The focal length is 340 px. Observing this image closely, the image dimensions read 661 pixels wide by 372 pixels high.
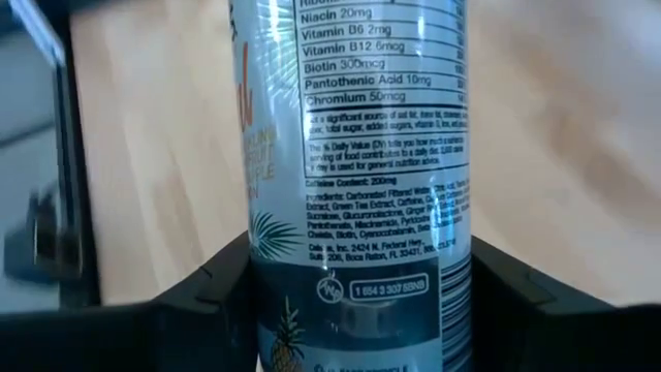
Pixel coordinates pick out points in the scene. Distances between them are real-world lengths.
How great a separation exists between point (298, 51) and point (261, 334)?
0.191ft

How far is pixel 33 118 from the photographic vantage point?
42.3 centimetres

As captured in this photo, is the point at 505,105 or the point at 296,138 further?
the point at 505,105

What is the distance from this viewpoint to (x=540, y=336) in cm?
5.8

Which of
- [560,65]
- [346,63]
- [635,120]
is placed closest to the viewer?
[346,63]

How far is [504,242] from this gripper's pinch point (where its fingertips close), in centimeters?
21.4

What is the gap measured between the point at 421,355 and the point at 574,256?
26.3 centimetres

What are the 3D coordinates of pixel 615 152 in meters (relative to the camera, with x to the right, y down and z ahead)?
(0.257, -0.030, 0.299)

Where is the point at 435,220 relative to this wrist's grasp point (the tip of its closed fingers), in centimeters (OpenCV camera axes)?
(1.0, -1.2, -4.2)

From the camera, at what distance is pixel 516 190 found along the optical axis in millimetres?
294

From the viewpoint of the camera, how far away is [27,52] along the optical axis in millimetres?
491

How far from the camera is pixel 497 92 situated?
0.35m

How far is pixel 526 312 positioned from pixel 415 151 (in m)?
0.04

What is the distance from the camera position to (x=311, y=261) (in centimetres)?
6.5

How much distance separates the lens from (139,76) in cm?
43.4

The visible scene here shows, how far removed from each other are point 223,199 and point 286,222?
0.28 m

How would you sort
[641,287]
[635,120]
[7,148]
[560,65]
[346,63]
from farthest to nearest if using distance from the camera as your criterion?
[7,148], [560,65], [635,120], [641,287], [346,63]

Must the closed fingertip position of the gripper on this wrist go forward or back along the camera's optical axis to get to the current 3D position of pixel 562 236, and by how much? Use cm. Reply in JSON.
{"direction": "forward", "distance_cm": 16.1}

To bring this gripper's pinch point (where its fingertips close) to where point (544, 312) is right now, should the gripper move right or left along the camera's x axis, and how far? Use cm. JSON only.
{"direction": "right", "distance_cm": 2.6}

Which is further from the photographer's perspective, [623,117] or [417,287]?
[623,117]

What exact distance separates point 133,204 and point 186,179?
0.06 meters

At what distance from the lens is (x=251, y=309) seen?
0.205 ft

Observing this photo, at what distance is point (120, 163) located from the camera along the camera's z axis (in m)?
0.37

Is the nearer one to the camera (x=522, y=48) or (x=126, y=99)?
(x=522, y=48)

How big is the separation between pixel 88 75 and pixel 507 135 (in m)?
0.53

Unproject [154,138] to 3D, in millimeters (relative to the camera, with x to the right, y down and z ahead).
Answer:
(-200, -53, 379)

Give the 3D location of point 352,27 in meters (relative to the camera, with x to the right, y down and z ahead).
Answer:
(0.004, -0.030, 0.063)
